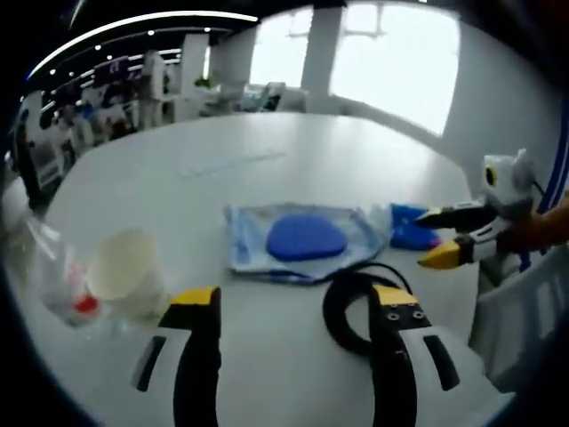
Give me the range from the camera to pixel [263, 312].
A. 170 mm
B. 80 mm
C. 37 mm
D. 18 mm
A

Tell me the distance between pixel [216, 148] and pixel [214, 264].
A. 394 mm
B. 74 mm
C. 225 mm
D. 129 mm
A

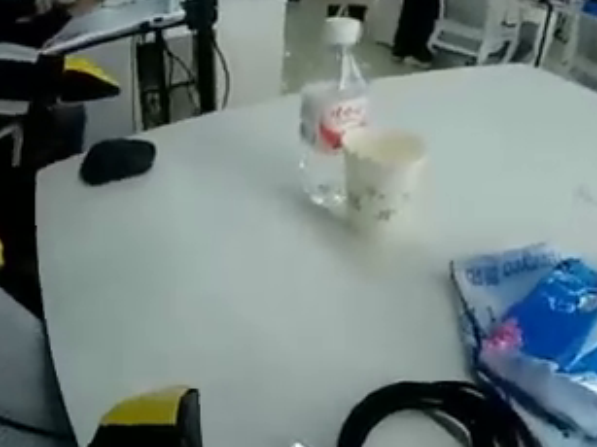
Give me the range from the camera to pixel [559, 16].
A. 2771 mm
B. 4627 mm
A

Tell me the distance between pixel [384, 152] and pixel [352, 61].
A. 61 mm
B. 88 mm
B

